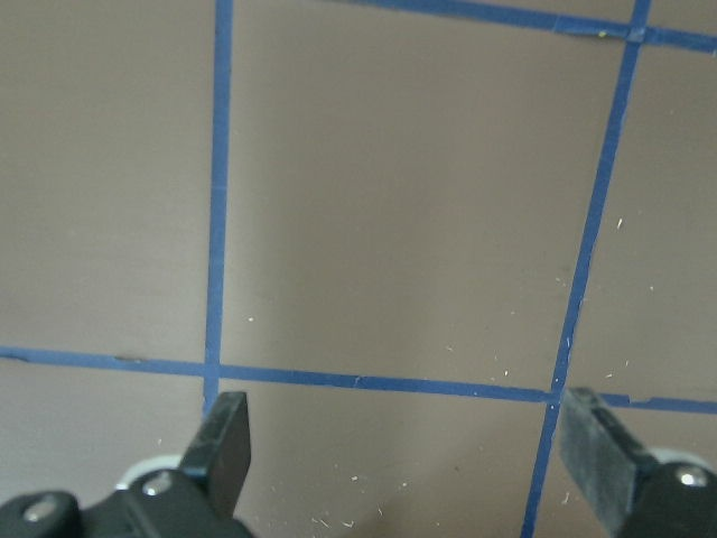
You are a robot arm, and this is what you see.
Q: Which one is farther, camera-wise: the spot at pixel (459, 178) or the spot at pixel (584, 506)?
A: The spot at pixel (584, 506).
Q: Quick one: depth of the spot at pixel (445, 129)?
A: 0.326 m.
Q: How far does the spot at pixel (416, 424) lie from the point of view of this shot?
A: 0.372 m.
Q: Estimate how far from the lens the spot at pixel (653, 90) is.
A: 0.327 m.
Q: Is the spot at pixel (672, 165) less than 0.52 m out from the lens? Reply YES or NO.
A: YES.
